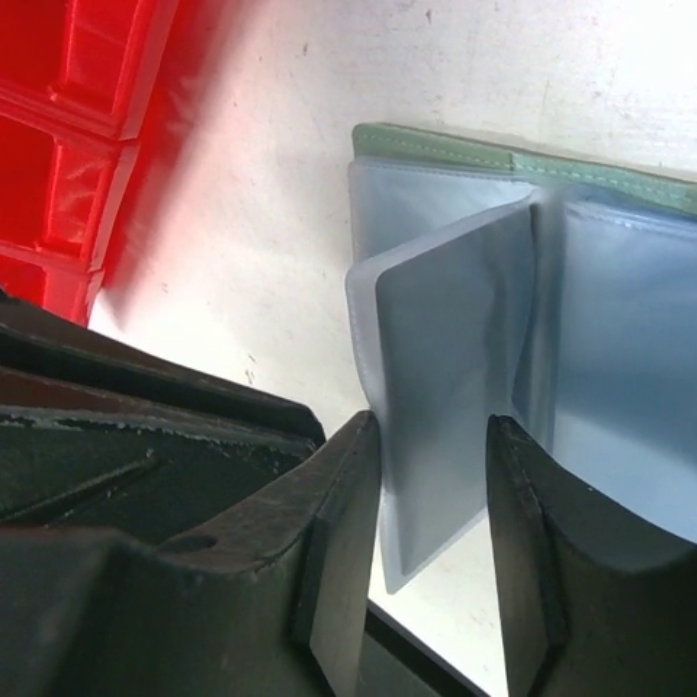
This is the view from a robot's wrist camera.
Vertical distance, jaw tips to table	43 mm
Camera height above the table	128 mm
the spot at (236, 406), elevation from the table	72 mm
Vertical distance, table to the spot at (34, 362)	105 mm
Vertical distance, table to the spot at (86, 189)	38 mm
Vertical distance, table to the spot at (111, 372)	93 mm
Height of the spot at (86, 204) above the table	37 mm
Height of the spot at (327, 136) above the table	0 mm
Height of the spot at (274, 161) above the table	0 mm
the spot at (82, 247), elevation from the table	36 mm
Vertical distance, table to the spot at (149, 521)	99 mm
